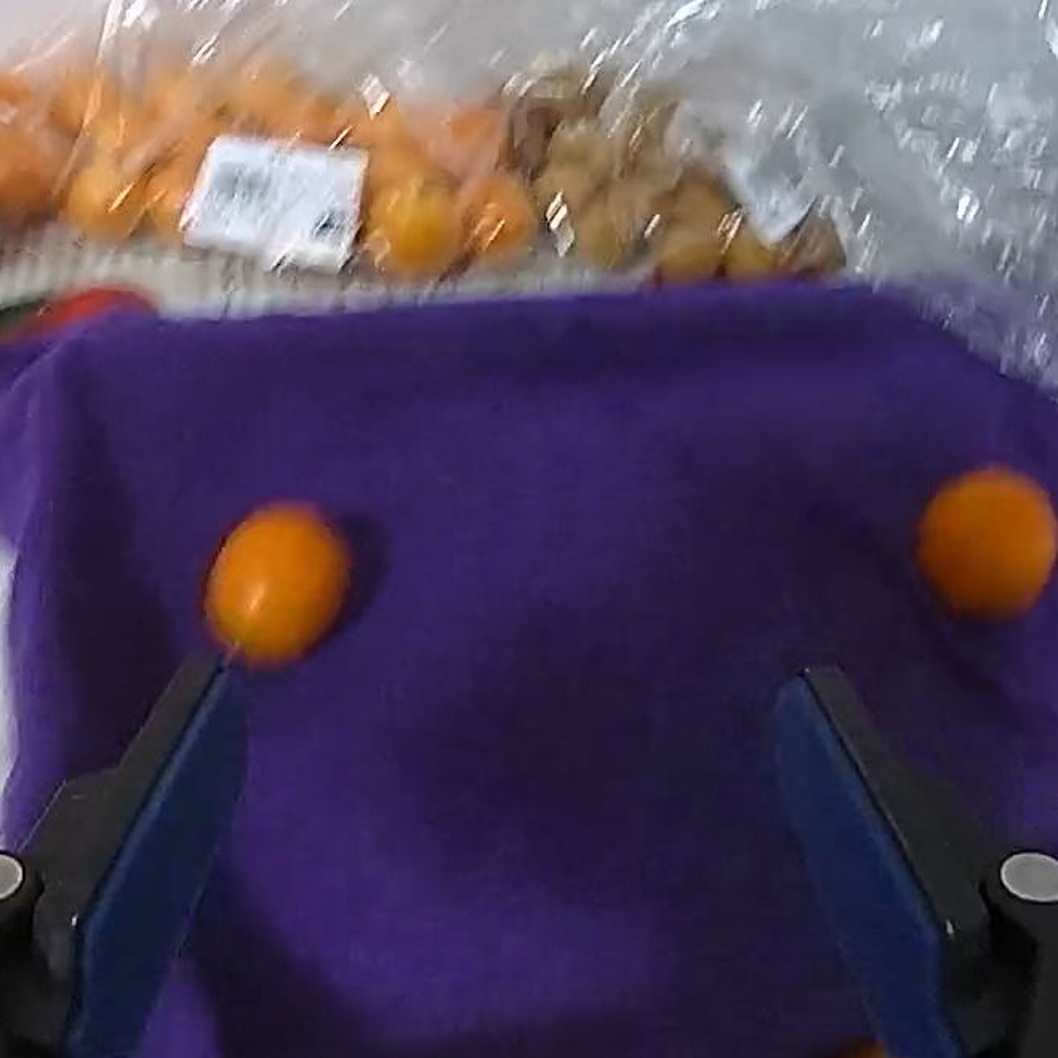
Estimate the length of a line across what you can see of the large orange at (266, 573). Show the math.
Real size ≈ 3.2 cm
Edges: (229, 536), (325, 632)
Size in pixels = √((325 - 229)² + (632 - 536)²) = 136 px
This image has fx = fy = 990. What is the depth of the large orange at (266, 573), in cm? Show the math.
Depth = focal length · real size / size in pixels = 990 · 3.2 / 136 = 23.3 cm
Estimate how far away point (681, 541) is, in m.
0.27
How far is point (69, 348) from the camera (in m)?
0.24
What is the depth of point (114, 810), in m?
0.08
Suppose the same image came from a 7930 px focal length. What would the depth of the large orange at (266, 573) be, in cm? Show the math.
Depth = focal length · real size / size in pixels = 7930 · 3.2 / 136 = 186.6 cm
